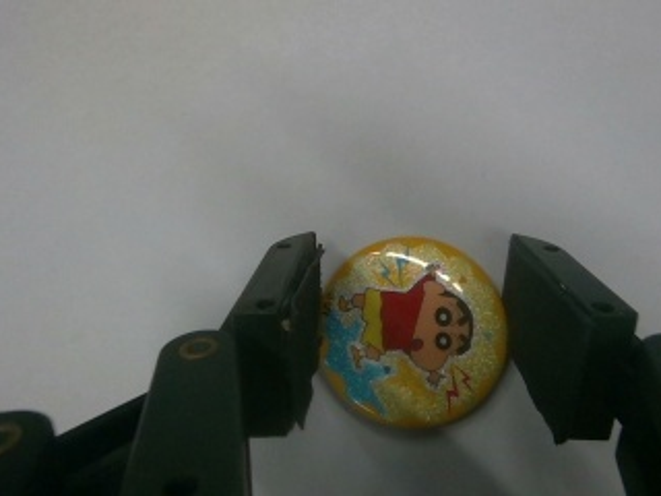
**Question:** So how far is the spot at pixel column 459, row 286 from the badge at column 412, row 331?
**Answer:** My estimate is 1.3 centimeters.

